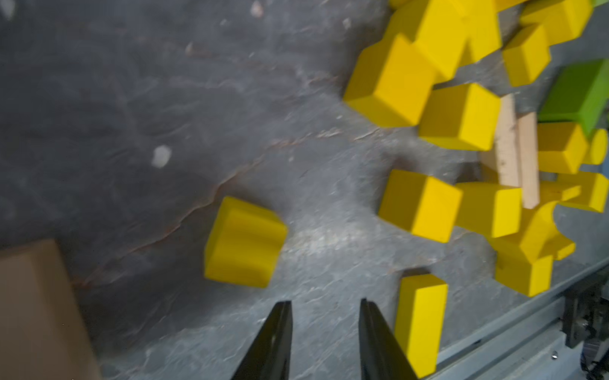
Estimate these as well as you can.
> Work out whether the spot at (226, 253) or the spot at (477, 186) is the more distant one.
the spot at (477, 186)
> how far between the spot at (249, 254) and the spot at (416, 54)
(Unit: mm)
roughly 110 millimeters
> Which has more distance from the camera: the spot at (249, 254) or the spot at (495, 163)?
the spot at (495, 163)
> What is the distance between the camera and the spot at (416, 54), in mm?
roughly 111 millimeters
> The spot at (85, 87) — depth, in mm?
roughly 93 millimeters
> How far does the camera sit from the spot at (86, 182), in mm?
roughly 98 millimeters
